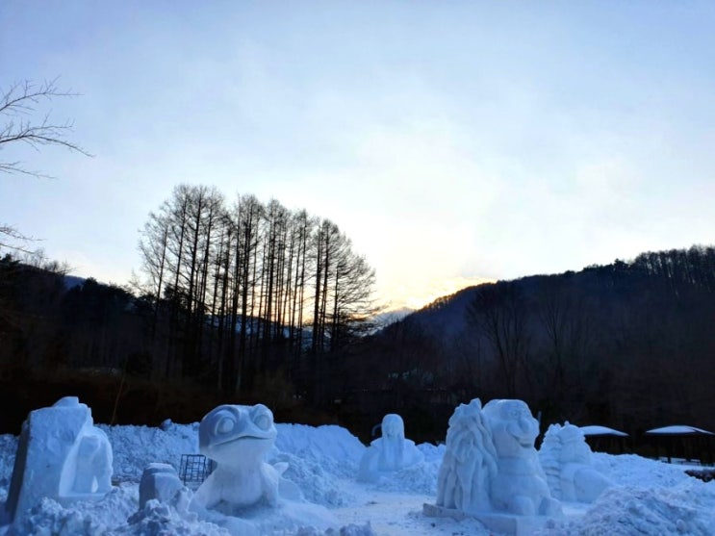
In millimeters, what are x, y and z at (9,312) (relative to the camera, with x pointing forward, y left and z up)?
(6793, 4447, -565)

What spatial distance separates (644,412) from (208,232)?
24400mm

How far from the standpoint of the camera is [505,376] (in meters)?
31.2

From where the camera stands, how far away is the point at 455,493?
30.7ft

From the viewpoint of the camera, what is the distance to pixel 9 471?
12.6 meters

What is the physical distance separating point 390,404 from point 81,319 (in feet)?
56.7

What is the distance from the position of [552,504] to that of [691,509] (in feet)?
9.87

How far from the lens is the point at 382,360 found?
97.9ft

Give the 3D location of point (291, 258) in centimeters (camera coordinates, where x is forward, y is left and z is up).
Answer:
(2833, 354, 51)

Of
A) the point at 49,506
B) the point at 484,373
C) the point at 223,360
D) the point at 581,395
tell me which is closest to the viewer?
the point at 49,506

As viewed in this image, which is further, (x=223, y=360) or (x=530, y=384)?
(x=530, y=384)

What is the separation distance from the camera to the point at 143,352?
2048 centimetres

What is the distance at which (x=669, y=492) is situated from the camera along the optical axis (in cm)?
730

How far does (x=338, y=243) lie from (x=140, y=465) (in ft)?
55.4

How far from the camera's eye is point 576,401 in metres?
29.4

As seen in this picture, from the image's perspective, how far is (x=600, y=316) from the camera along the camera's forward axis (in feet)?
117

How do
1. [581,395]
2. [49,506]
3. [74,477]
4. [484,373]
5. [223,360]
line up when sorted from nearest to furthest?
[49,506], [74,477], [223,360], [581,395], [484,373]

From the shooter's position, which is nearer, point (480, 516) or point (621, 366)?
point (480, 516)

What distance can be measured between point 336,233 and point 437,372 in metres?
10.3

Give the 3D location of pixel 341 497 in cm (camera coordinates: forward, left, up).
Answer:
(1185, 36, -512)

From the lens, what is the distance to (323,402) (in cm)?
2595

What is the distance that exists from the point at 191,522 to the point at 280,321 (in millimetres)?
22483

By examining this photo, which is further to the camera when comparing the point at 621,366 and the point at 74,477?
the point at 621,366
